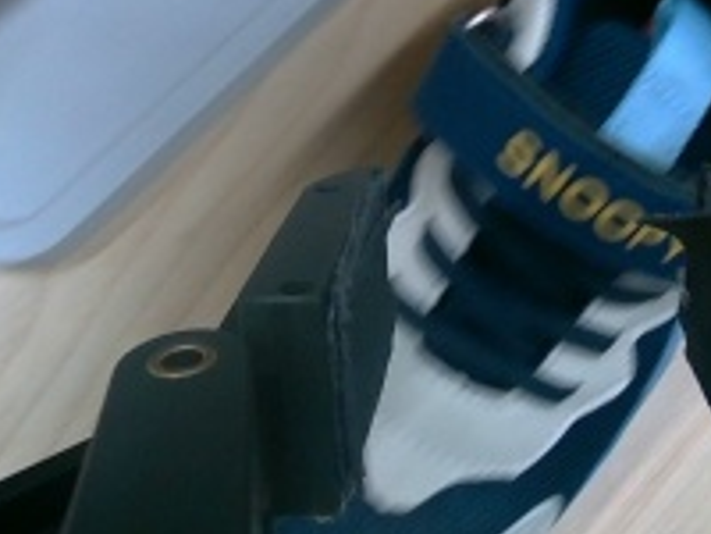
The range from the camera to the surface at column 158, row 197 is 22.2cm.
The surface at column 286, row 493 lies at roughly 8.3cm from the camera.
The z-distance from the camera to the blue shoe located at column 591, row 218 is 13.9cm.
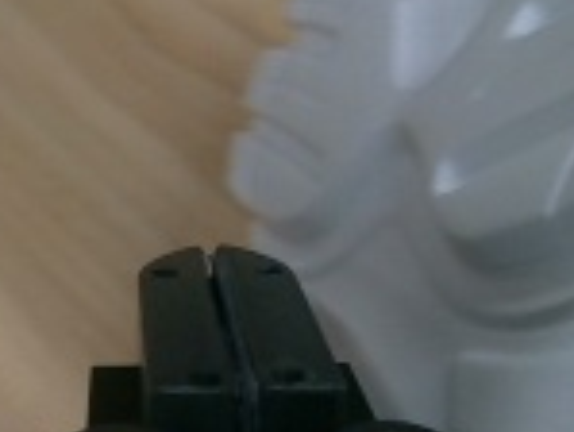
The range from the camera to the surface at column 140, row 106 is 17.6cm.
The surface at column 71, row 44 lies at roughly 17.7cm from the camera.
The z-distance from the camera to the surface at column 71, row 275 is 16.2cm.
